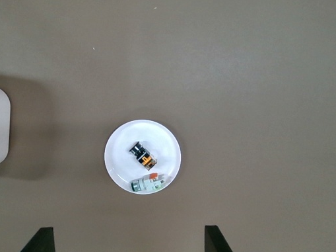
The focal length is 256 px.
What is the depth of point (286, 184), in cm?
62.6
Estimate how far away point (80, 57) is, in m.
0.60
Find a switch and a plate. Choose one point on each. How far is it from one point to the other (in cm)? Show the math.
Switch: pixel (144, 155), depth ≈ 60.1 cm
Plate: pixel (121, 156), depth ≈ 63.5 cm
Gap in the image plane ≈ 5.8 cm
Depth gap = 63.5 - 60.1 = 3.4 cm
Distance = sqrt(gap in the image plane^2 + depth gap^2) = sqrt(5.8^2 + 3.4^2) = 6.7 cm
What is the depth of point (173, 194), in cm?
64.9
